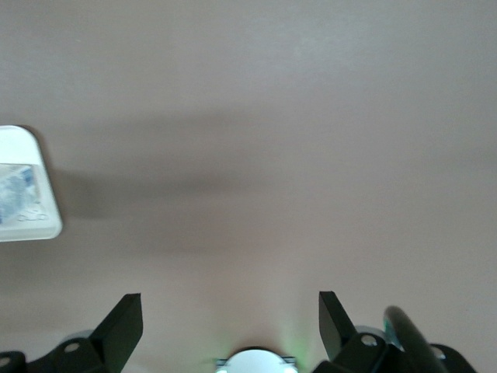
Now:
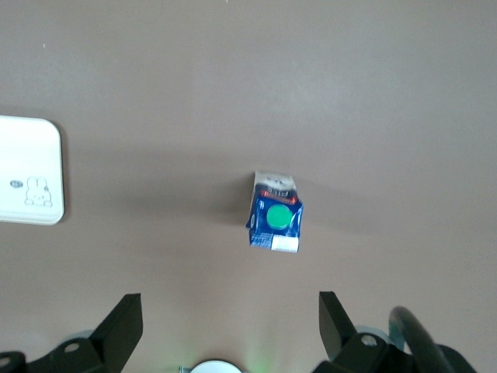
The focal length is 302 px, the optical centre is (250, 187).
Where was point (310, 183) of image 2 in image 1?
[329, 150]
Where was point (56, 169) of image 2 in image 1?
[42, 179]
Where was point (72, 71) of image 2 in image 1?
[31, 62]
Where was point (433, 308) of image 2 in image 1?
[481, 267]
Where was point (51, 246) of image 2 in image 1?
[58, 260]
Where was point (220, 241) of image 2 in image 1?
[236, 229]
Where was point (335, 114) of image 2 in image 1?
[350, 64]
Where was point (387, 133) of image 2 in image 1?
[416, 77]
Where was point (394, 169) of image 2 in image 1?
[427, 120]
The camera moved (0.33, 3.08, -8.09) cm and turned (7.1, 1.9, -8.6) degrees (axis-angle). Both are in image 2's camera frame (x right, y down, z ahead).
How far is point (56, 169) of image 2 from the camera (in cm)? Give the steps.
In image 1: (42, 179)
Lens distortion: small
Without the rotation = (42, 179) rotated by (-7.1, -1.9, 8.6) degrees = (28, 184)
Parallax in x = 28 - 56 = -28 px
Pixels from centre = 28 - 250 = -222 px
Depth = (focal length · move right - pixels from centre · move ahead) / parallax = (302 · 0.33 - (-222) · (-8.09)) / (-28) = (99.66 - 1795.98) / (-28) = -1696.32 / (-28) = 60.6 cm
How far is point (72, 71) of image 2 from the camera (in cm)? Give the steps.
In image 1: (31, 62)
Lens distortion: small
Without the rotation = (31, 62) rotated by (-7.1, -1.9, 8.6) degrees = (45, 71)
Parallax in x = 45 - 72 = -27 px
Pixels from centre = 45 - 250 = -205 px
Depth = (focal length · move right - pixels from centre · move ahead) / parallax = (302 · 0.33 - (-205) · (-8.09)) / (-27) = (99.66 - 1658.45) / (-27) = -1558.79 / (-27) = 57.7 cm
